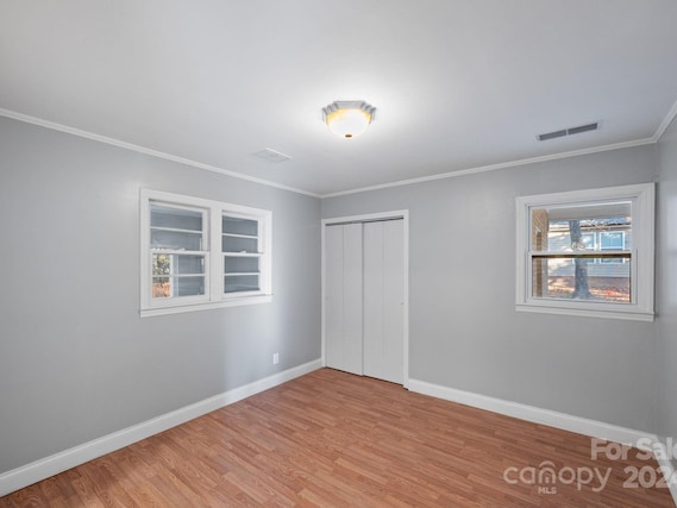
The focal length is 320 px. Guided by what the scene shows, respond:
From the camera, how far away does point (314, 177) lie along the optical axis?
12.8 ft

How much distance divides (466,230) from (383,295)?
4.55 feet

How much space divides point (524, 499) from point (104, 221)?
3766mm

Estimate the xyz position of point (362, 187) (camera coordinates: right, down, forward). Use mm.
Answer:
(323, -921, 4377)

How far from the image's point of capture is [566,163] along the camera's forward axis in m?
3.06

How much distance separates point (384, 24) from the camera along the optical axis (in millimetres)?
1399

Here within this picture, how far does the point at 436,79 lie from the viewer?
1.81m

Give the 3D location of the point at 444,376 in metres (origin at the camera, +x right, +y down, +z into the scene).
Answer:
(1.24, 1.43, 3.73)

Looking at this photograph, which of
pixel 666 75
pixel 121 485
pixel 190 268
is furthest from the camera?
pixel 190 268

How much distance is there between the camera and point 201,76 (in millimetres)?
1776

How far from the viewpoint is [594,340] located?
2.91 metres

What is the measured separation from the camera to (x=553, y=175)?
10.2 ft

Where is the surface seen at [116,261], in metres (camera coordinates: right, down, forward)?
(-1.92, 0.06, 2.69)

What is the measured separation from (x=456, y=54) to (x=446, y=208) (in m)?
2.30

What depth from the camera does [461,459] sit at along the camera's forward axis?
2560mm

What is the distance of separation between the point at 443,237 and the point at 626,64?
223cm

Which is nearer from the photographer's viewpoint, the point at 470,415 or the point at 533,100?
the point at 533,100

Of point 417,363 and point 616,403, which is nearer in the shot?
point 616,403

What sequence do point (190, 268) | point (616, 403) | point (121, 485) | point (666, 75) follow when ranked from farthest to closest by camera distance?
point (190, 268) > point (616, 403) > point (121, 485) > point (666, 75)

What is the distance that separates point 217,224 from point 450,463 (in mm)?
3113

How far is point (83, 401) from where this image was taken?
2.48 meters

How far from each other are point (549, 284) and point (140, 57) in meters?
3.76

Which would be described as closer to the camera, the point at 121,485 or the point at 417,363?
the point at 121,485
